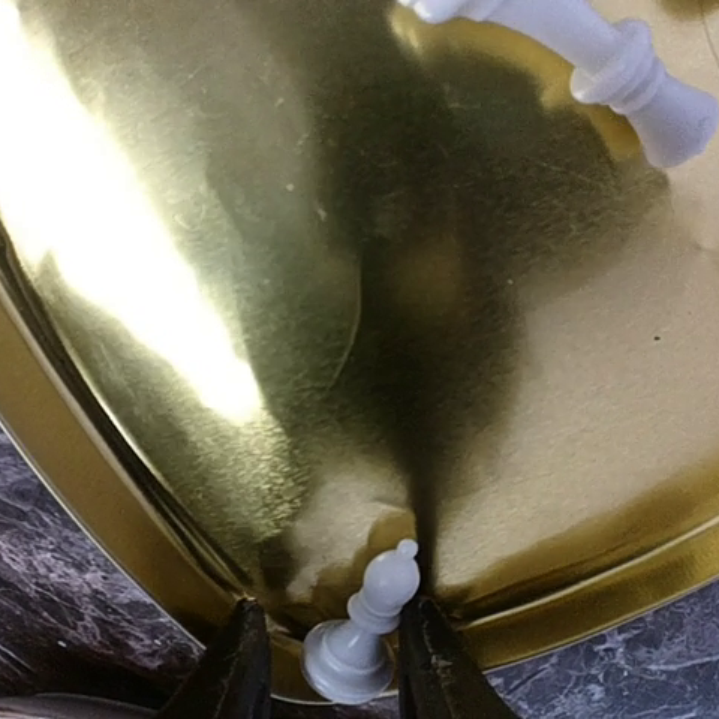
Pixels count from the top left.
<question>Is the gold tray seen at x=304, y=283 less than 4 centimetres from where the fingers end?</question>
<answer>No.</answer>
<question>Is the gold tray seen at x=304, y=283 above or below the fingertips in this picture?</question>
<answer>The gold tray seen at x=304, y=283 appears above the fingertips in the picture.</answer>
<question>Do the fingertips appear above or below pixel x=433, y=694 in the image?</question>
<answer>In the image, the fingertips are above pixel x=433, y=694.</answer>
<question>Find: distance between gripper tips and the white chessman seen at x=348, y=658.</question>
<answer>The gap is 0.9 centimetres.</answer>
